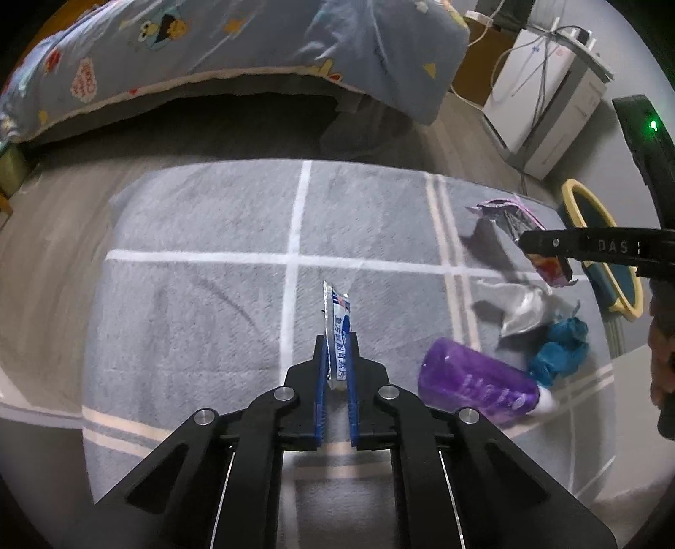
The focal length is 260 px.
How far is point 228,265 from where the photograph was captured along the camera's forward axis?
160 millimetres

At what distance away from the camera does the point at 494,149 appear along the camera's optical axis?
796 millimetres

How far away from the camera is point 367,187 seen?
0.21 meters

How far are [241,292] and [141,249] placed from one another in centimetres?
9.0

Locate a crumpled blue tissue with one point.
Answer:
(561, 351)

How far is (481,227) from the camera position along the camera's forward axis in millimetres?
215

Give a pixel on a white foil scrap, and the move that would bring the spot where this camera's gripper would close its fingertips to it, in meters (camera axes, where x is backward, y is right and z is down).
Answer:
(523,308), offset (-0.016, 0.130, -0.014)

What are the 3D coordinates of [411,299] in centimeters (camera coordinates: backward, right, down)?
(-17.1, 5.0, 1.4)

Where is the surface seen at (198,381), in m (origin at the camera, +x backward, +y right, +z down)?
(-0.124, -0.079, 0.059)

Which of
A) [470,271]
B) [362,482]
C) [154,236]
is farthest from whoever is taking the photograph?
[470,271]

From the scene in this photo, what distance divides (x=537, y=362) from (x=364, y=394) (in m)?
0.15

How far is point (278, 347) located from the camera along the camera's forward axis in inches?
5.63

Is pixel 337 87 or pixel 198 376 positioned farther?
pixel 337 87

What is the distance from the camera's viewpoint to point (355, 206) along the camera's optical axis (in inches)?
7.81

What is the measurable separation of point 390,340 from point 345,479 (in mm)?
90

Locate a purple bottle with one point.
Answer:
[477,389]

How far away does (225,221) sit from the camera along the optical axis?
0.569 feet

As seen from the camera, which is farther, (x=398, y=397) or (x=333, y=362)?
(x=333, y=362)

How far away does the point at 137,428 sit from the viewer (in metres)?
0.10

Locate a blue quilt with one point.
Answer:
(236,47)

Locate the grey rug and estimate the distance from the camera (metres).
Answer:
(203, 296), 0.147 metres

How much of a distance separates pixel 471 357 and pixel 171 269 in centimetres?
19.7
